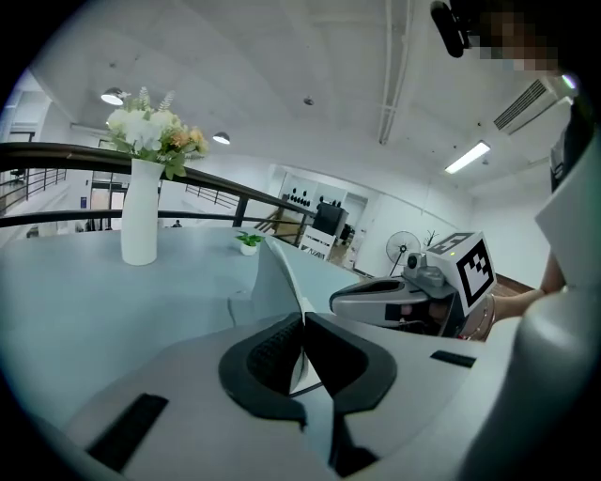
Question: what's the real distance the spot at pixel x=422, y=168 to the spot at pixel x=362, y=257
(in cm) No need to be exact. Return JSON.
Answer: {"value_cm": 281}

Question: Give me the depth of the spot at pixel x=221, y=121. (in cm) No need to be exact. Return JSON.
Answer: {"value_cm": 340}

Question: Estimate the distance that separates the spot at pixel x=268, y=216 and the spot at pixel x=410, y=217. (in cm) No need to be exact. Return JSON.
Answer: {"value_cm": 376}

